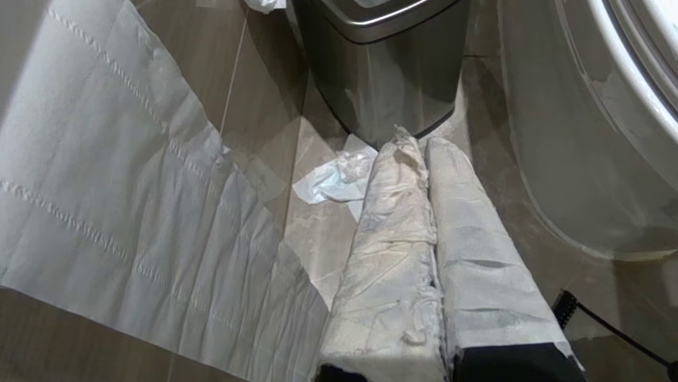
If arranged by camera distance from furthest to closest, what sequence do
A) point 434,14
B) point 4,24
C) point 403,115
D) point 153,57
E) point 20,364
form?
point 403,115
point 434,14
point 20,364
point 153,57
point 4,24

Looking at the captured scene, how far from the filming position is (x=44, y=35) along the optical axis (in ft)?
0.49

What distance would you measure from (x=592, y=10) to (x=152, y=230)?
33.2 centimetres

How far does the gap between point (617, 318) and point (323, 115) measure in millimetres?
502

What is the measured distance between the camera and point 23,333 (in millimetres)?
270

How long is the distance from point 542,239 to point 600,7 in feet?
1.34

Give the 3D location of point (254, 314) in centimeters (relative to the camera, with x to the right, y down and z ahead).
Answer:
(-5.0, 7.5, 32.2)

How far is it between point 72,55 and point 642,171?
370 millimetres

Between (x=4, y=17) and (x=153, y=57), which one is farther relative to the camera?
(x=153, y=57)

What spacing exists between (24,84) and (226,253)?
14.8 cm

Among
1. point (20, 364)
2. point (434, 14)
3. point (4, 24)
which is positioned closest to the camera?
point (4, 24)

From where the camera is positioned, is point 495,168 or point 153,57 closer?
point 153,57

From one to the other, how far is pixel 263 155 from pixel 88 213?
0.48 meters

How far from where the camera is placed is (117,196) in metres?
0.19

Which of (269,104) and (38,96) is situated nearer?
(38,96)

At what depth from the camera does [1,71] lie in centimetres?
14.4

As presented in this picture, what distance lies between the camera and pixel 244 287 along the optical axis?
1.000 ft

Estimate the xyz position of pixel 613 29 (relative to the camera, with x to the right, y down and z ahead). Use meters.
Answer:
(0.191, -0.112, 0.343)

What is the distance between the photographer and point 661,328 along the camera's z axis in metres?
0.63

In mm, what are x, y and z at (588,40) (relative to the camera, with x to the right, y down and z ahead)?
(185, -111, 368)

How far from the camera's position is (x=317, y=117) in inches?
32.01

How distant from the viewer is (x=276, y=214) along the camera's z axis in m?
0.72

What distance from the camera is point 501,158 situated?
75.2 cm
